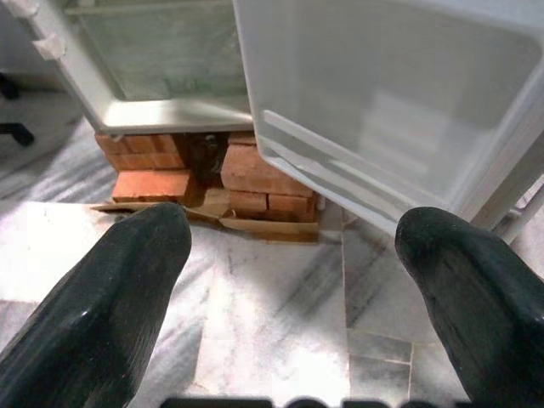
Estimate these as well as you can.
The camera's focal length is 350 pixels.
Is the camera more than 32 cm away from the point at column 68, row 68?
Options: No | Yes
Yes
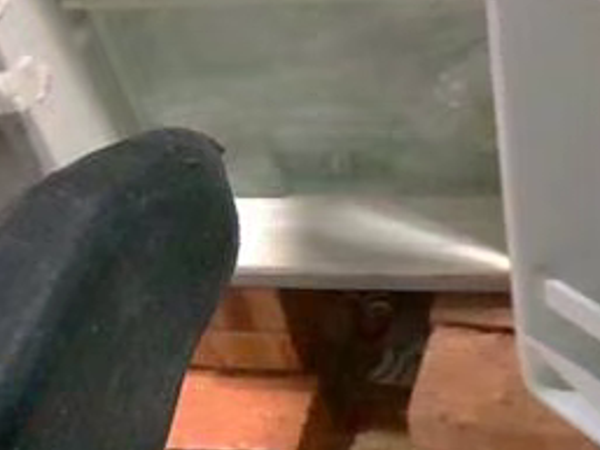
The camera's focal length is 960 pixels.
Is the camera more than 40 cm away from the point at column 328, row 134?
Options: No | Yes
Yes
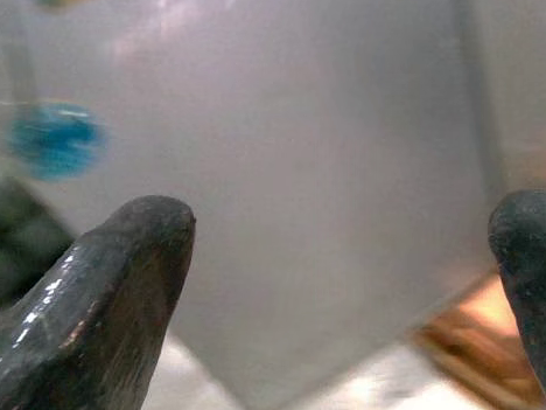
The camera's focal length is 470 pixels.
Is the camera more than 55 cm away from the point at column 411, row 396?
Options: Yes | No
Yes
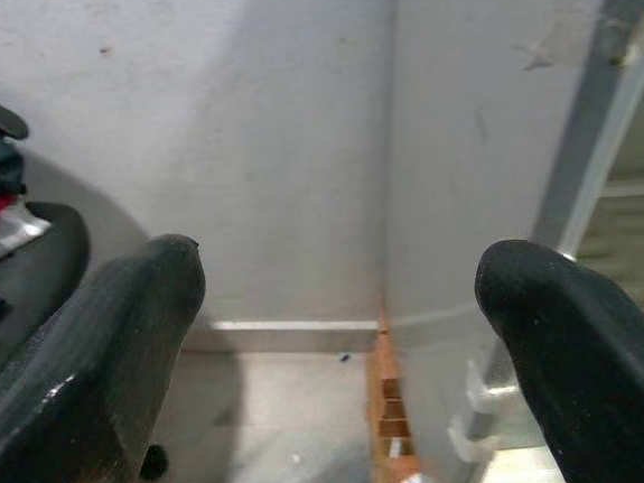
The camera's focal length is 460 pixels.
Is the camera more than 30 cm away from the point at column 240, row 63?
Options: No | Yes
Yes
